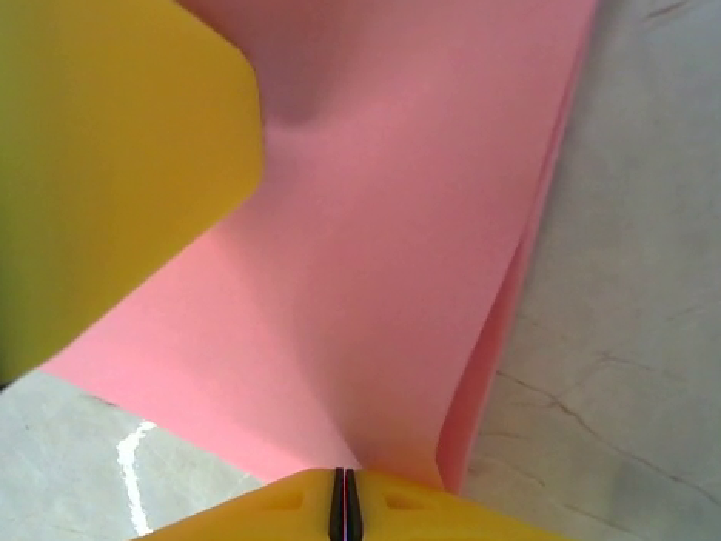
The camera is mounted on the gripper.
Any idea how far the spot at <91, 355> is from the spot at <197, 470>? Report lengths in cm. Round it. 3 cm
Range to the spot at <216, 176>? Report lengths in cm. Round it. 6 cm
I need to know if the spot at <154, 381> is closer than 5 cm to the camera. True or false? false
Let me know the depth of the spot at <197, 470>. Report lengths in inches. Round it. 5 in
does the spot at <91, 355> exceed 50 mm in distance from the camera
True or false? true
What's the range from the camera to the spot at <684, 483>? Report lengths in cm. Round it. 8 cm
